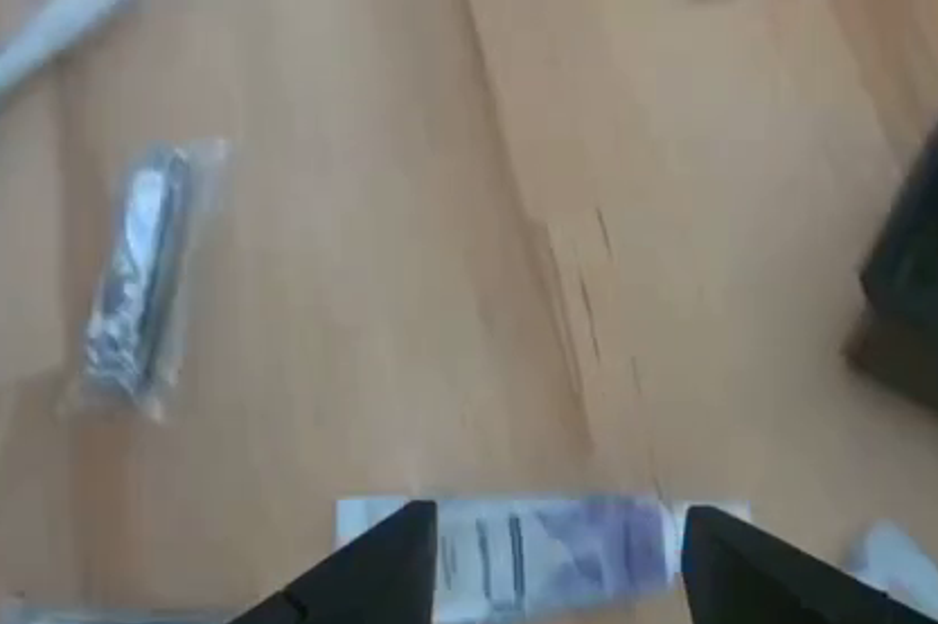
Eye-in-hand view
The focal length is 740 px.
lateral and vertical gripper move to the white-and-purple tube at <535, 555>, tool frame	0.4 cm to the left, 4.0 cm down
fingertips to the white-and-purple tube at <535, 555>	6.8 cm
